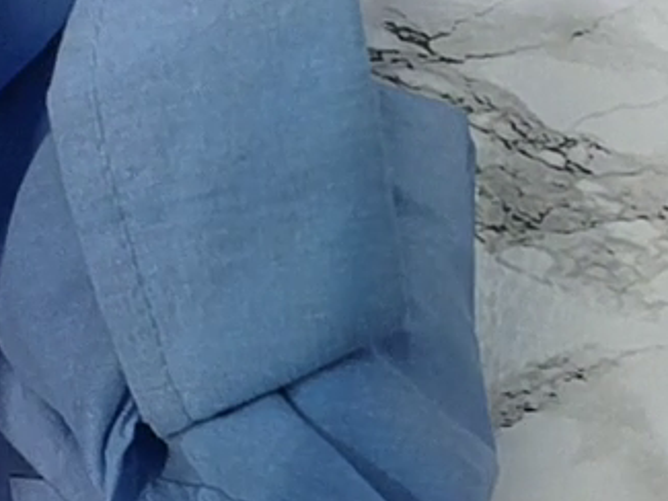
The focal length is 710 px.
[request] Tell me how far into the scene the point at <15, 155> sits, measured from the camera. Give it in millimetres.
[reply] 184
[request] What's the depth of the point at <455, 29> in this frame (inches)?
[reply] 7.6
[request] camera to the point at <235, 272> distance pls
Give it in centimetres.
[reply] 10.1
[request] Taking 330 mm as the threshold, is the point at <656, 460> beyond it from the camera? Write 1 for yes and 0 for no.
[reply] 0
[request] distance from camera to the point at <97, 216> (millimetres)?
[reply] 104
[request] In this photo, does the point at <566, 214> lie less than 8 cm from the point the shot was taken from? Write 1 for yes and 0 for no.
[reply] 0
